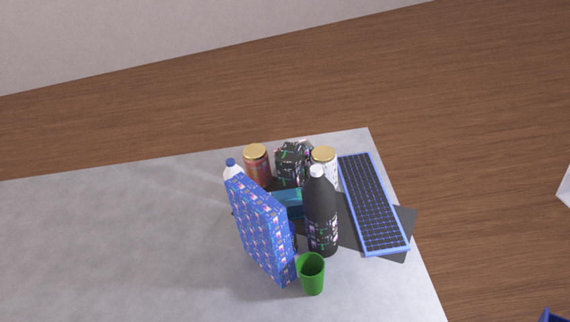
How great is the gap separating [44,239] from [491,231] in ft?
6.639

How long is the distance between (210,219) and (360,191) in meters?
0.499

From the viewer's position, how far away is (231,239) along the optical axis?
1251 mm

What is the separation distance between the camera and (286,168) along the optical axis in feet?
4.125

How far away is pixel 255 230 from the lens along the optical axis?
102.0 centimetres

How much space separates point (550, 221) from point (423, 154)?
0.779 meters

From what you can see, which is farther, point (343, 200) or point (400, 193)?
point (400, 193)

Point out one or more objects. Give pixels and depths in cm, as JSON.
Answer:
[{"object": "box", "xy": [292, 166], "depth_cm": 124.2}, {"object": "keyboard", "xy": [370, 206], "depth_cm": 126.4}, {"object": "jar", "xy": [257, 164], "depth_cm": 132.4}]

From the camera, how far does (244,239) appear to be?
1.156m

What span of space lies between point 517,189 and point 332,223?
1.704 meters

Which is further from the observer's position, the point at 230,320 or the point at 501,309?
the point at 501,309

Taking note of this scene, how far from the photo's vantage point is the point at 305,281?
3.348 ft

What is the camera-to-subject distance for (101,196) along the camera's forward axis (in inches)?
57.96

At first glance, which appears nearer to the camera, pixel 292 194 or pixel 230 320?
pixel 230 320

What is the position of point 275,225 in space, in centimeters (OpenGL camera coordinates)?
(-2.1, -15.1, -94.4)

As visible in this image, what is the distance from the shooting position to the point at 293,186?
130.4cm

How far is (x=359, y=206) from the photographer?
127.2 cm

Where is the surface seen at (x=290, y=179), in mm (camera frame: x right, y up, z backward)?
(16, -59, -1286)
